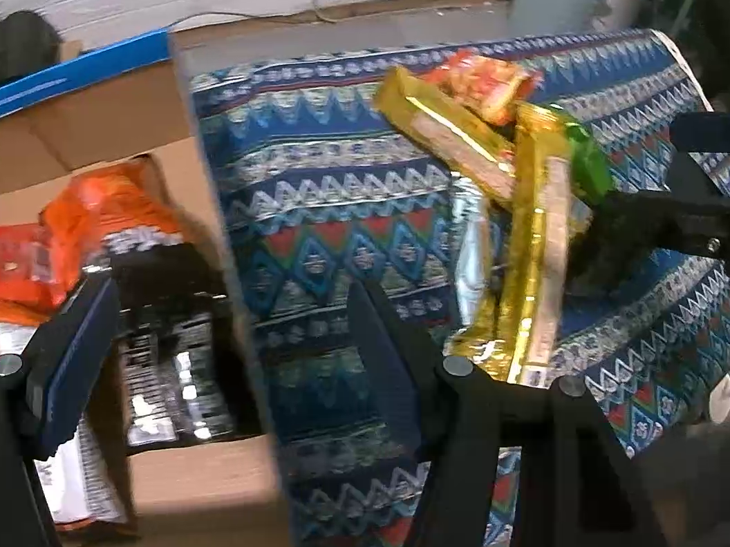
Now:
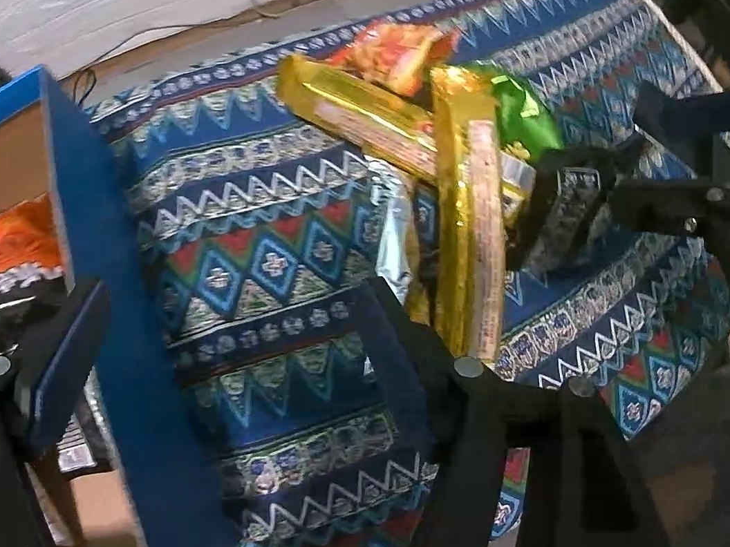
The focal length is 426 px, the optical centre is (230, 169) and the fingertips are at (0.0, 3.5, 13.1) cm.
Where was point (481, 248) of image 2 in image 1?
[549, 267]
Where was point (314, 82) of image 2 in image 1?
[416, 97]
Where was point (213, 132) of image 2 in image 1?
[312, 125]
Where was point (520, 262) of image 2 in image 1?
[570, 287]
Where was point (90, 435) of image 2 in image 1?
[173, 408]
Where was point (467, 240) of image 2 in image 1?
[538, 259]
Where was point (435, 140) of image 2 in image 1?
[514, 168]
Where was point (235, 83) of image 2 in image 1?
[335, 83]
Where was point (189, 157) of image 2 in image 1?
[291, 146]
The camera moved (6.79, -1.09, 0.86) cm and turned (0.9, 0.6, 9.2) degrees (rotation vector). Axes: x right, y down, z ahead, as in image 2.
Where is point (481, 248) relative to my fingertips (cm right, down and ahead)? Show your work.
Match in image 1: (549, 267)
Lens distortion: too large to triangulate
Depth by eye ~ 19.6 cm
Right of the camera ~ 13.4 cm
Down from the camera ~ 4.2 cm
From the fingertips = (right, down, depth) - fingertips = (13.4, 4.2, 19.6) - (0.0, 3.5, 13.1) = (13.4, 0.7, 6.5) cm
If I closed now, would that point be between the fingertips? no
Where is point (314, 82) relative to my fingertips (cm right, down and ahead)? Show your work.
Match in image 1: (416, 97)
Lens distortion: too large to triangulate
Depth by eye ~ 29.0 cm
Right of the camera ~ 5.9 cm
Down from the camera ~ -6.1 cm
From the fingertips = (right, down, depth) - fingertips = (5.9, -6.1, 29.0) - (0.0, 3.5, 13.1) = (5.9, -9.6, 15.9) cm
If I closed now, would that point be between the fingertips? no
